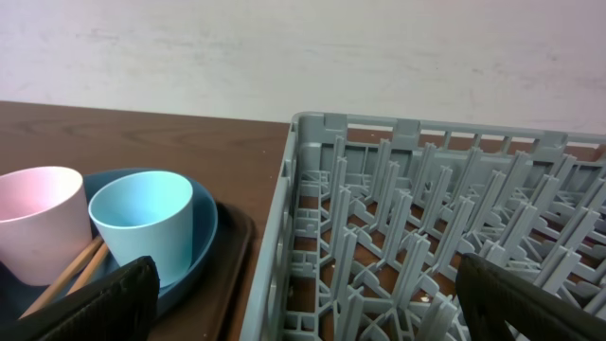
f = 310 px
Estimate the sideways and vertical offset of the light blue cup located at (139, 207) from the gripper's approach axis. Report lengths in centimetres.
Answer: left: 14.7 cm, down: 7.6 cm
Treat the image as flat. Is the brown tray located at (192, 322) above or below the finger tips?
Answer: below
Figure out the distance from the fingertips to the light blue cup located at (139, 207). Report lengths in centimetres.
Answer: 23.5 cm
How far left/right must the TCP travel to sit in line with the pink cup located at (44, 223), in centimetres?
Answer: left: 19.1 cm
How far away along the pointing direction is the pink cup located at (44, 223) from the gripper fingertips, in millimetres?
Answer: 117 mm
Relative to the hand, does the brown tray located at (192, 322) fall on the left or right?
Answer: left
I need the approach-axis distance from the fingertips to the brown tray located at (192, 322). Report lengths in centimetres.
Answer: 10.0 cm
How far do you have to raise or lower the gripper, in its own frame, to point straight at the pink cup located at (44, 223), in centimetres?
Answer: down: 6.0 cm
